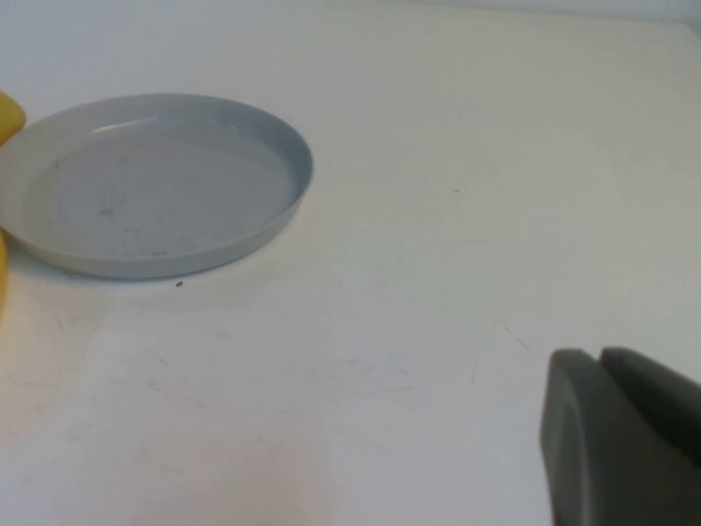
Estimate how far from the lens the spot at pixel (183, 48) is. (Unit: meters) 0.604
quick q: the spot at pixel (478, 243) under 0.8 m from the cam? Return a boolean. True
What distance is the spot at pixel (30, 185) from the camera at in meters? 0.402
